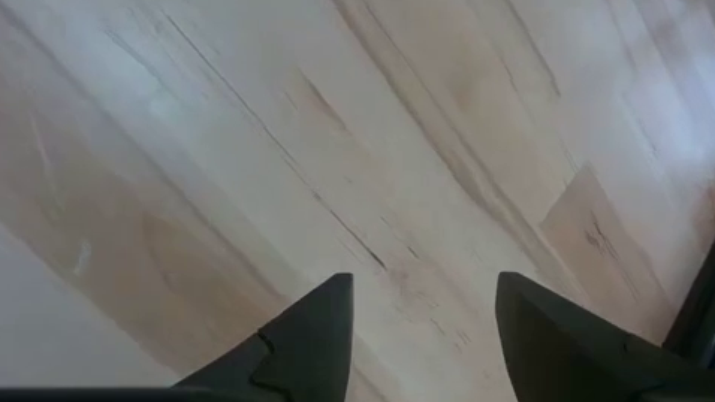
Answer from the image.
Tell me how far into the scene point 184,308 sits, measured from the camera. I need it in inches.
=> 5.3 inches.
Tell me how far into the scene point 325,271 sits, measured from the camera. I need it in inches.
=> 6.1 inches.
Tell me how far into the scene point 121,345 sits, measured from the camera. I need it in inches.
=> 5.0 inches.
Tell me how far into the scene point 548,339 sits, measured from the camera. I need it in inches.
=> 3.1 inches.
Tell me how far into the scene point 169,212 sits, measured from the camera. I need it in inches.
=> 5.3 inches.
Tell me how far into the scene point 165,326 sits, measured from the camera. I need it in inches.
=> 5.2 inches.
Is point 690,202 in excess of 7 inches from the lens?
=> Yes.
